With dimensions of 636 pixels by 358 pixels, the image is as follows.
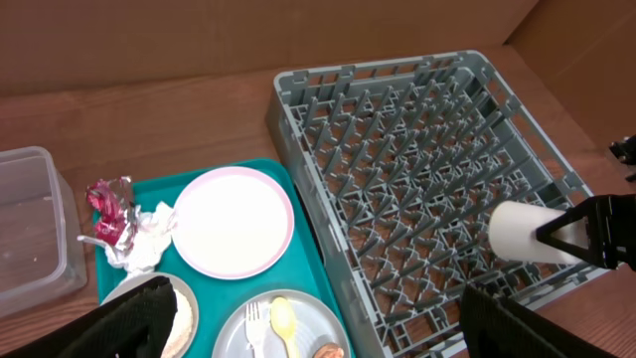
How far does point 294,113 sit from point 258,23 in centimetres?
17.7

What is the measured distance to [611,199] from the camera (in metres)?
0.295

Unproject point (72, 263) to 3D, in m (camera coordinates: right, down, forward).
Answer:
(-0.296, 0.100, 0.383)

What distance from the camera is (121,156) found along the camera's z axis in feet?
1.761

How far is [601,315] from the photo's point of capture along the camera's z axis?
1.903 ft

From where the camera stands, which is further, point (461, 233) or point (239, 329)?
point (461, 233)

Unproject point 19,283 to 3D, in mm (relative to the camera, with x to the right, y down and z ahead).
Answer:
(-396, 137, 423)

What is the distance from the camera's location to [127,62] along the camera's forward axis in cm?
57.0

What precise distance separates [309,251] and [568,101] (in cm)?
80.9

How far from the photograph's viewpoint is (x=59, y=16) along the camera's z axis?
470 mm

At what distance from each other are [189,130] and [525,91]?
0.839m

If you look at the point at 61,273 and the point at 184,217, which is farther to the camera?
the point at 184,217

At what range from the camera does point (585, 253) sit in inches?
11.88

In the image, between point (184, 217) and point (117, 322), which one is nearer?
point (117, 322)

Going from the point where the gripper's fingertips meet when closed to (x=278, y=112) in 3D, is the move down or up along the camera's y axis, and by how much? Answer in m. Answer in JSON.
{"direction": "up", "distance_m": 0.148}

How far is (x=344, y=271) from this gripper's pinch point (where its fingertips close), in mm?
363

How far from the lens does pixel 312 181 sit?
1.588 ft

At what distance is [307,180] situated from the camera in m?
0.501

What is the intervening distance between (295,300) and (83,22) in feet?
1.737

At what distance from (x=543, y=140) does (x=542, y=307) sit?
1.022 ft

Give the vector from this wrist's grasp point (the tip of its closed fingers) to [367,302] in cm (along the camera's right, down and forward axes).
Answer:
(6.1, 12.1, 31.0)

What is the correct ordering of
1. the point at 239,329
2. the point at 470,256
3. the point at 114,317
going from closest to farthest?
1. the point at 114,317
2. the point at 239,329
3. the point at 470,256

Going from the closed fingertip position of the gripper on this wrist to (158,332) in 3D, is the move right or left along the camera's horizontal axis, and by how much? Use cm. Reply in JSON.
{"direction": "left", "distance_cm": 4.2}

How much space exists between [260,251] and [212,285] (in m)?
0.085

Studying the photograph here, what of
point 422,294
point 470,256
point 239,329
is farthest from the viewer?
point 470,256

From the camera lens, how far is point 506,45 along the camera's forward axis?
93.9cm

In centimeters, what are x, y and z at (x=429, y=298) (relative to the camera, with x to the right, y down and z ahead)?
(17.6, 18.9, 51.2)
